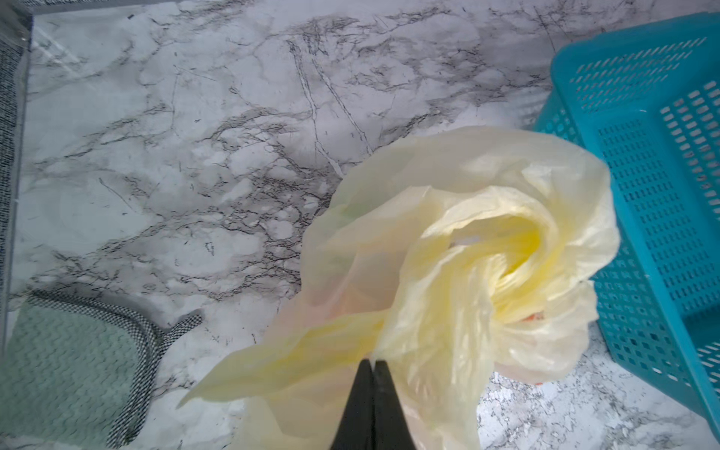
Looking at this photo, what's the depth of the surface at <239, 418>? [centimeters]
~25.3 cm
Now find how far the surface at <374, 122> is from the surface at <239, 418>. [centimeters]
~34.7 cm
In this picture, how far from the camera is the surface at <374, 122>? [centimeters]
~32.8 cm
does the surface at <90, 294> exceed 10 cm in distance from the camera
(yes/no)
yes
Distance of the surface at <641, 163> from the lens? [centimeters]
~33.5 cm
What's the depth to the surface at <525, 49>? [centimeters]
~36.6 cm
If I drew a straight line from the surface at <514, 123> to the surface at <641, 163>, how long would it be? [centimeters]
~17.5 cm
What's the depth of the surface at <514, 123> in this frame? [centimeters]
~34.0 cm
